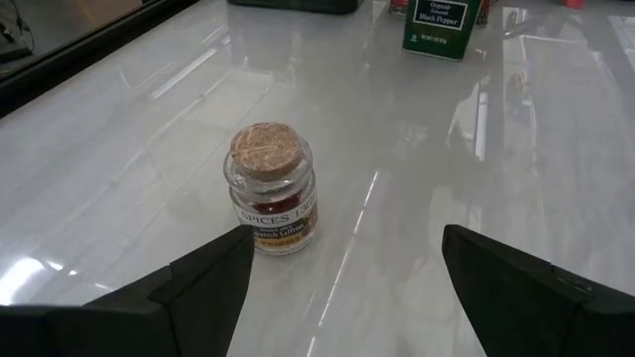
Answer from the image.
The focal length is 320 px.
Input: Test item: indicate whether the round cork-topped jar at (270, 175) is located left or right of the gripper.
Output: Left.
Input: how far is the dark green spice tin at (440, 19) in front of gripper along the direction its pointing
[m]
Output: Approx. 0.215 metres.
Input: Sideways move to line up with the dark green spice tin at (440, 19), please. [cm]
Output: 9.4 centimetres right.
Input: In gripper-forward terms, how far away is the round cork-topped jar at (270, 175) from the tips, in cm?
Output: Approx. 2.4 centimetres.
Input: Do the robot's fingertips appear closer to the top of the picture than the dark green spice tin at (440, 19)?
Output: No.
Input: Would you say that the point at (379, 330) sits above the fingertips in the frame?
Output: No.
